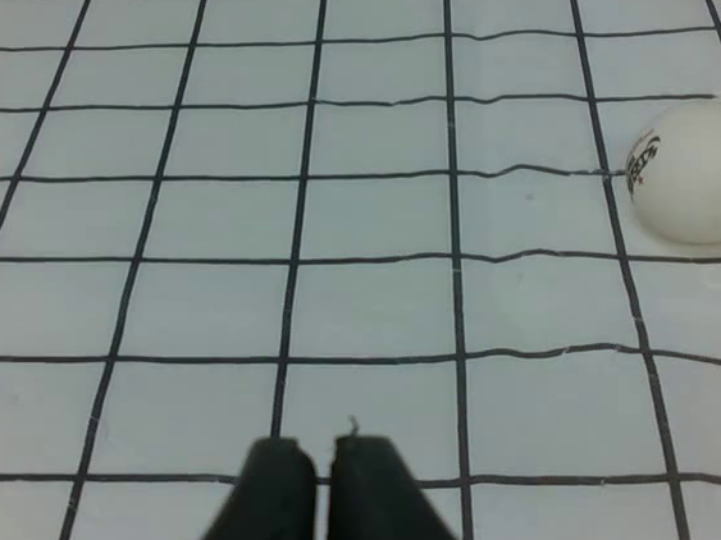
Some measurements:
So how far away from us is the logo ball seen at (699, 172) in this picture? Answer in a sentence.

The scene depth at the logo ball seen at (699, 172) is 0.318 m.

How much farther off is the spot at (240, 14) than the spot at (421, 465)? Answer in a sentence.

The distance from the camera to the spot at (240, 14) exceeds that to the spot at (421, 465) by 0.146 m.

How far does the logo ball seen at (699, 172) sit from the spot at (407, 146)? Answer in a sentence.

The actual distance between the spot at (407, 146) and the logo ball seen at (699, 172) is close to 0.095 m.

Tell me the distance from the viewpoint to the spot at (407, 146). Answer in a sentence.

The spot at (407, 146) lies at roughly 0.373 m from the camera.

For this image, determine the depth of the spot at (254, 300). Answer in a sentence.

The camera is separated from the spot at (254, 300) by 0.327 m.

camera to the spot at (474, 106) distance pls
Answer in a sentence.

From where the picture was taken, the spot at (474, 106) is about 0.386 m away.

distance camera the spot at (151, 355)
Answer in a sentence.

As far as I can tell, the spot at (151, 355) is 0.313 m from the camera.

